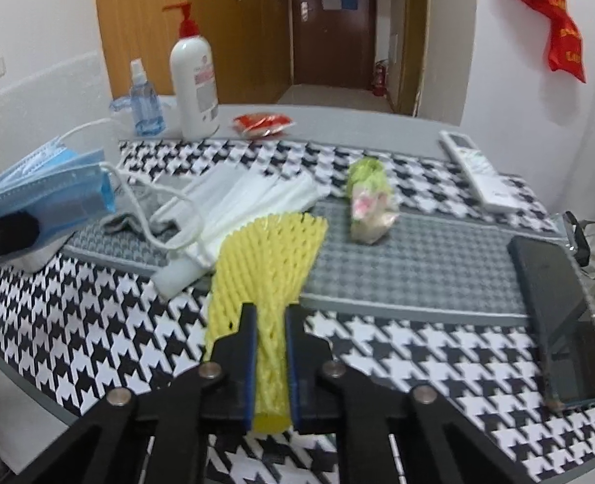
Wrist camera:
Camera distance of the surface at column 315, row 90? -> 129.8 inches
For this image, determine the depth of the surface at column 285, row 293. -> 4.9 inches
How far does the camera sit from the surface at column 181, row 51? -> 11.7 inches
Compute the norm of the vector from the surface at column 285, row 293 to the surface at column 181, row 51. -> 13.5 inches
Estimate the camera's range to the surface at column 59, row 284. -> 7.5 inches
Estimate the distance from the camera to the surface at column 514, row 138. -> 41.5 inches
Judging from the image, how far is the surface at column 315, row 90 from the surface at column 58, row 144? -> 143.4 inches
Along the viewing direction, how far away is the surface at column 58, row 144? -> 5.5 inches
